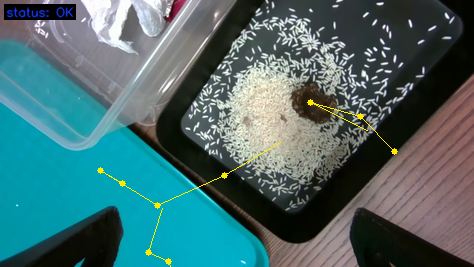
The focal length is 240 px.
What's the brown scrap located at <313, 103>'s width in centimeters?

3.0

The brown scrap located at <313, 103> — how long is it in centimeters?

4.5

